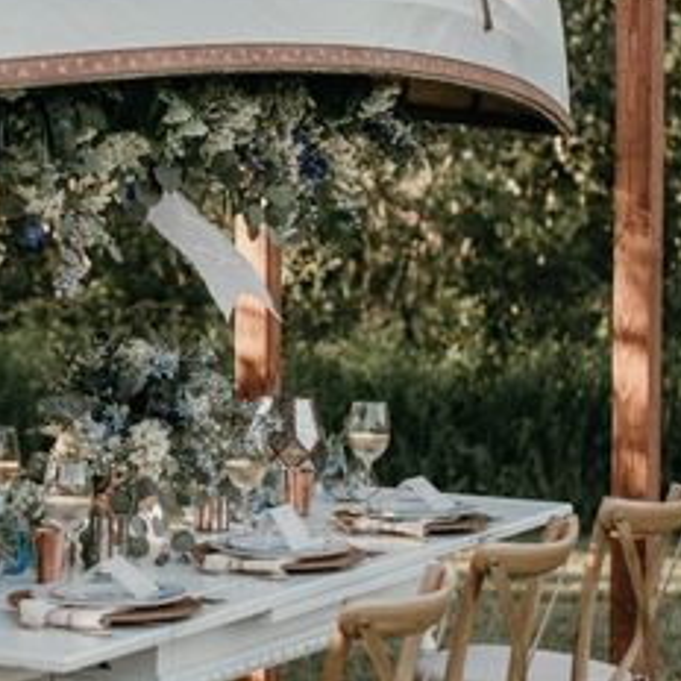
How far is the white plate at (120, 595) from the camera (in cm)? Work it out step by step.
Endpoints: (48, 586), (181, 594)
Actual size ≈ 31.4 cm
Apparent size = √((181 − 48)² + (594 − 586)²) = 133 px
Focal length ≈ 2780 px
Depth = focal length × actual size / apparent size = 2780 × 31.4 / 133 = 656.3 cm
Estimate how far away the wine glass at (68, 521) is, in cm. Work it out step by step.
Endpoints: (66, 456), (66, 574)
Actual size ≈ 28.8 cm
Apparent size = 574 − 456 = 118 px
Depth = focal length × actual size / apparent size = 2780 × 28.8 / 118 = 678.5 cm
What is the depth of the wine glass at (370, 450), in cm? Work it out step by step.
Endpoints: (367, 400), (367, 489)
Actual size ≈ 26.7 cm
Apparent size = 489 − 400 = 89 px
Depth = focal length × actual size / apparent size = 2780 × 26.7 / 89 = 834.0 cm
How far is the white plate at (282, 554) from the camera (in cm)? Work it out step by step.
Endpoints: (227, 561), (358, 553)
Actual size ≈ 34.9 cm
Apparent size = √((358 − 227)² + (561 − 553)²) = 131 px
Depth = focal length × actual size / apparent size = 2780 × 34.9 / 131 = 740.6 cm
